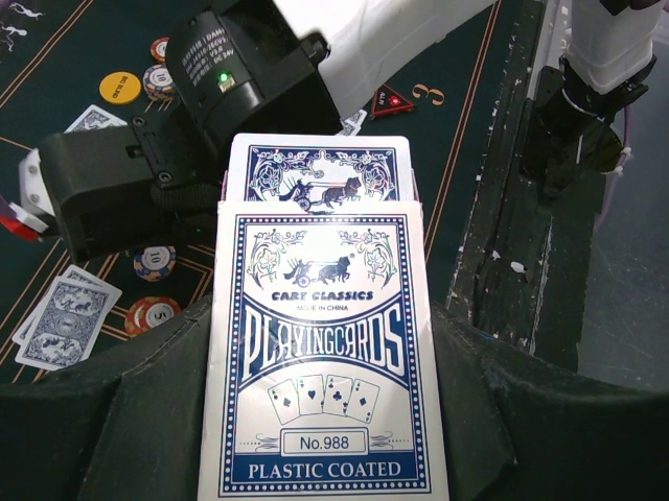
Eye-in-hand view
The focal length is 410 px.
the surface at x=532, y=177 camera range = 53.4 cm.
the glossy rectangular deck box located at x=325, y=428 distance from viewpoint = 10.7 cm.
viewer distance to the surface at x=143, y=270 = 41.1 cm.
